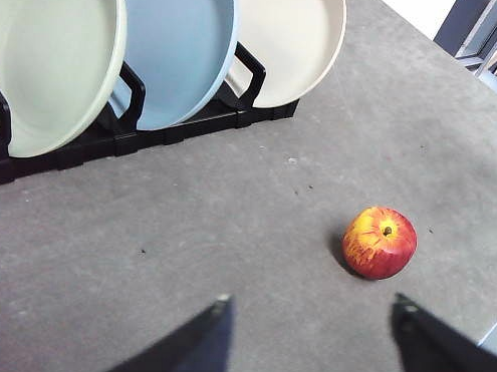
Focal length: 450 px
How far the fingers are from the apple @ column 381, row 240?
It measures 12 inches.
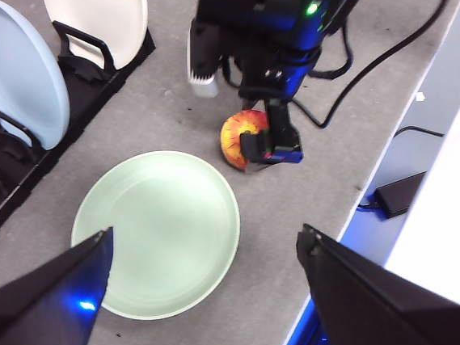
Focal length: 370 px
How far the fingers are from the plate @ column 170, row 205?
It measures 13 inches.
